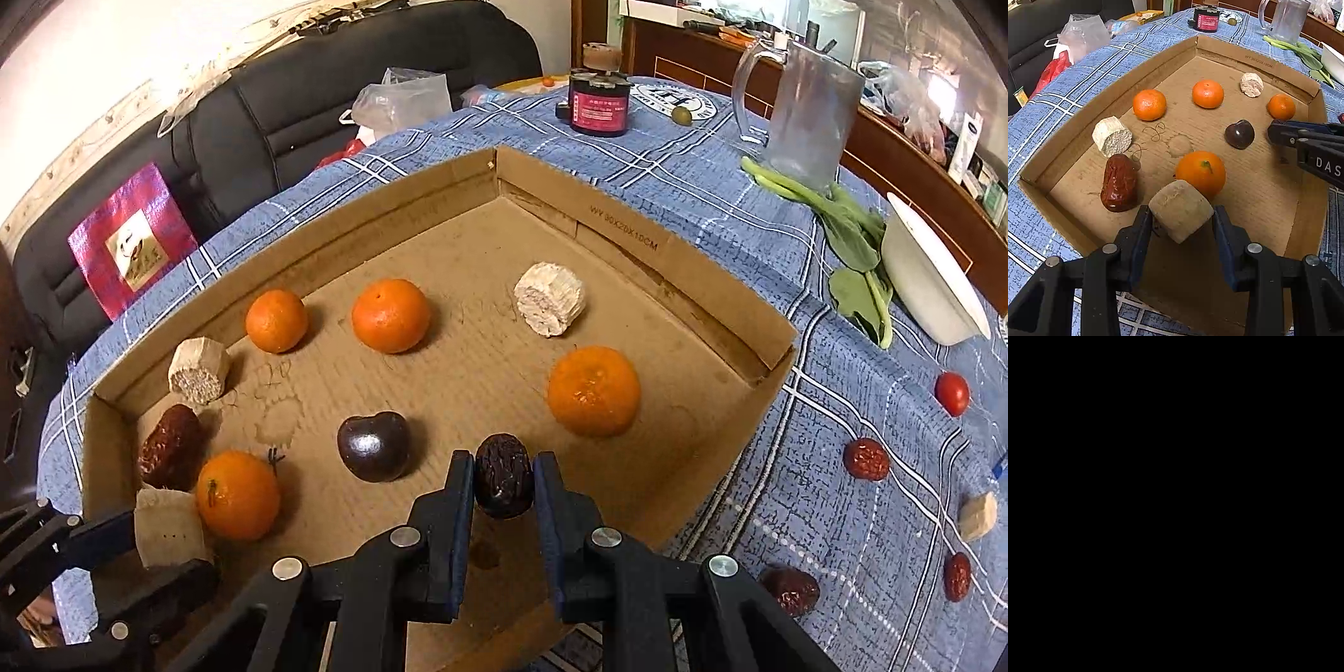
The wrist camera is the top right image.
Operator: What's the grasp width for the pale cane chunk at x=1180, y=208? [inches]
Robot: about 1.1 inches
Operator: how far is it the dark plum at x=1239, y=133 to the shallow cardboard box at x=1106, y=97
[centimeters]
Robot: about 12.6 centimeters
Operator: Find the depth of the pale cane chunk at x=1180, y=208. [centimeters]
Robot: about 10.4 centimeters
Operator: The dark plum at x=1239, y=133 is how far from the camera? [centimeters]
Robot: about 16.6 centimeters
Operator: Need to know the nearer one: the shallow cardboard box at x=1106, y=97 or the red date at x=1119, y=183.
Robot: the red date
